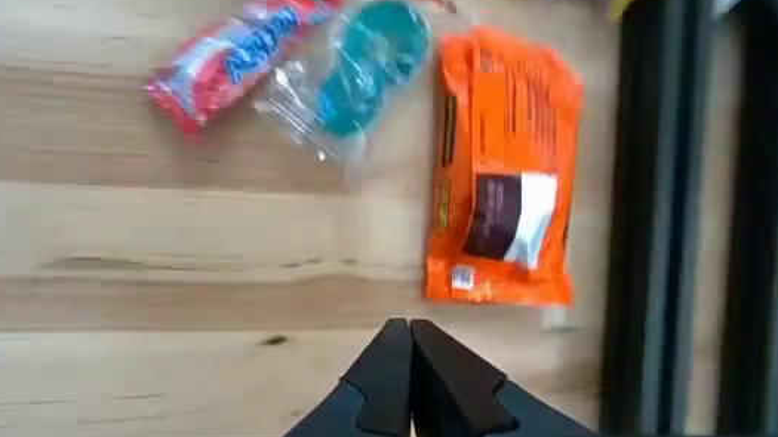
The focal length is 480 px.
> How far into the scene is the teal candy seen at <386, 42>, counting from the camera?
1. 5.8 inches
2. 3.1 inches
1
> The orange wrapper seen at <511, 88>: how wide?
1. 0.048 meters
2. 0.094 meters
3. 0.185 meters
1
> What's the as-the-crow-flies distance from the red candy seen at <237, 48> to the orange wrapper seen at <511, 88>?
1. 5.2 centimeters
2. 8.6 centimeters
2
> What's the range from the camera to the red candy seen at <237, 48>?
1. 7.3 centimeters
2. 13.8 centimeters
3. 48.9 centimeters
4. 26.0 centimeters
2
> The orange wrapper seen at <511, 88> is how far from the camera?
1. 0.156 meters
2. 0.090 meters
1
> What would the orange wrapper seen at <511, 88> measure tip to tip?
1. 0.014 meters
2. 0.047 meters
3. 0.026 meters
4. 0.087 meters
4
